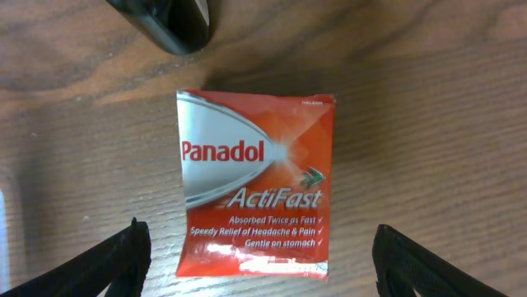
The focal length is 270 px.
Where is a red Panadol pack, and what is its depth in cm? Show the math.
Pixel: (257, 137)
Edges: (254, 274), (256, 95)
Span in the image = sqrt((256 - 254)^2 + (274 - 95)^2) = 179 px
True span ≈ 7.8 cm
Depth = focal length * true span / span in the image = 270 * 7.8 / 179 = 11.8 cm
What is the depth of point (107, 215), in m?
0.15
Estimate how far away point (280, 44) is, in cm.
14.7
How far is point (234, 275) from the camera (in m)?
0.12
